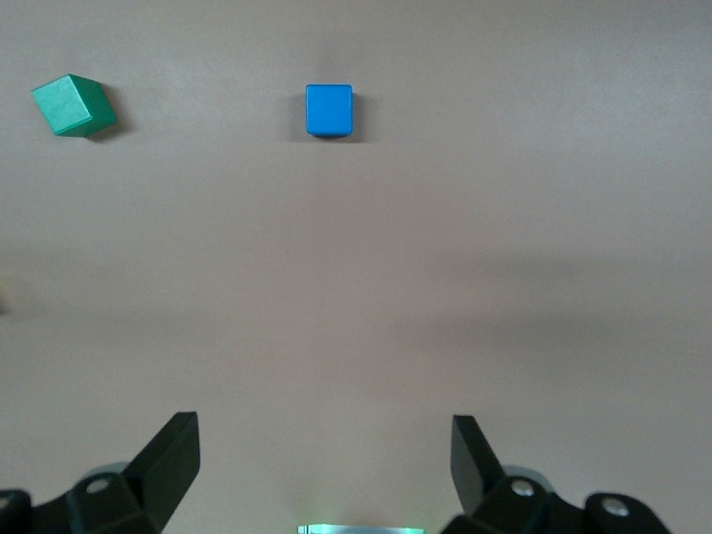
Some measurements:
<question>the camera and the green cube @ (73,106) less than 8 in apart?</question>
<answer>nope</answer>
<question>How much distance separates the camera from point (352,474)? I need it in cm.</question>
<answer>63.3 cm</answer>
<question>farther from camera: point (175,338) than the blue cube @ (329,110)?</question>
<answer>yep</answer>
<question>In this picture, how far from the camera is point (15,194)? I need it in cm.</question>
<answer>53.0 cm</answer>
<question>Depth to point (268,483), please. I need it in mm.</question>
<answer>638 mm</answer>
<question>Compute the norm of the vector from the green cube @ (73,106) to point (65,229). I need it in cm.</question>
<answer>16.5 cm</answer>
